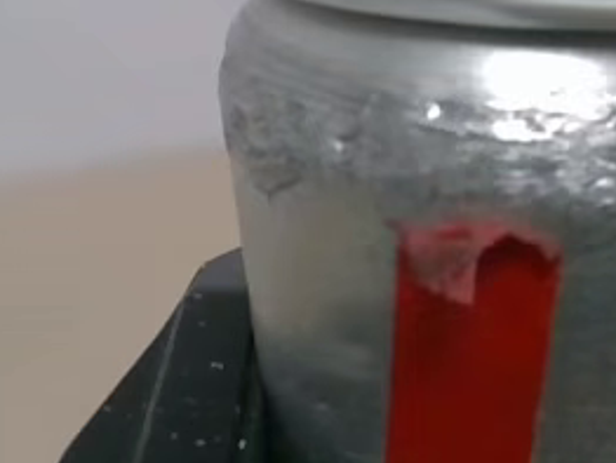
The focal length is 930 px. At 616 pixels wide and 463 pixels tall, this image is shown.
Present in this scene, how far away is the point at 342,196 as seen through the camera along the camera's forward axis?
5.8 centimetres

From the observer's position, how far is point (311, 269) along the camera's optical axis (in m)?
0.06

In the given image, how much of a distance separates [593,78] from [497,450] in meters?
0.02

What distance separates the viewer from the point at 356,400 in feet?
0.20

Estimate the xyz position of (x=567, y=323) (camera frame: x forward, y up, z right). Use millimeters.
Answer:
(56, -6, 16)

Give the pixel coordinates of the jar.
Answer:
[532,231]

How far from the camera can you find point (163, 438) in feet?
0.21

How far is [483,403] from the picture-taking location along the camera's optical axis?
58mm

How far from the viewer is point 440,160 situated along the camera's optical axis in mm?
55

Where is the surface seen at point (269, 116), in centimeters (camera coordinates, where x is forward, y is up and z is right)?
(6.1, 0.8, -0.2)

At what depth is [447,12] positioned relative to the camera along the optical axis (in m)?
0.06

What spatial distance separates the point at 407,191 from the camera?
56 mm

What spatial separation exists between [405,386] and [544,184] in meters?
0.02
